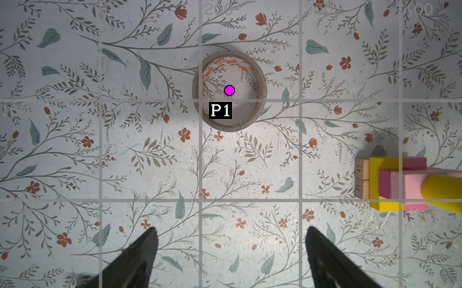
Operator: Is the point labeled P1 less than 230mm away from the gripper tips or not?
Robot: Yes.
